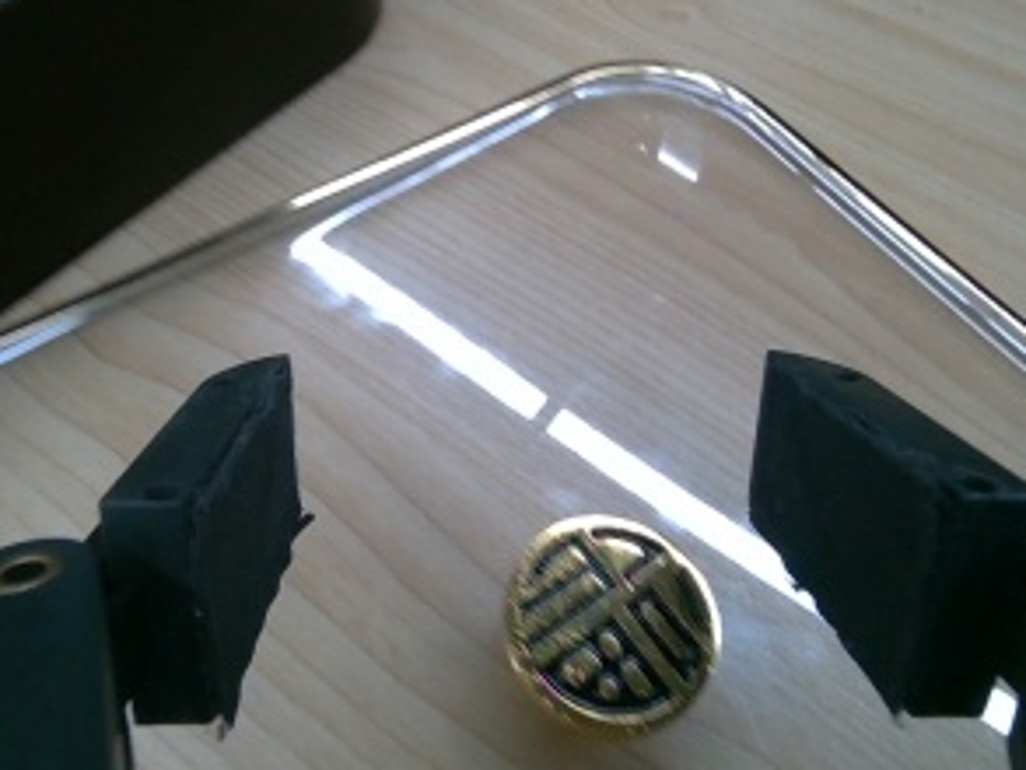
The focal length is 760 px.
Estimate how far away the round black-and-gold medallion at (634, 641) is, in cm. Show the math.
True size ~ 3.1 cm
Opposite edges: (523, 568), (698, 684)
Apparent size = sqrt((698 - 523)**2 + (684 - 568)**2) = 210 px
Distance from the camera = focal length * true size / apparent size = 760 * 3.1 / 210 = 11.2 cm
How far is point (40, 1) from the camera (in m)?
0.148
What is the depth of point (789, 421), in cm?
8.9
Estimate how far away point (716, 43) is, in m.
0.231
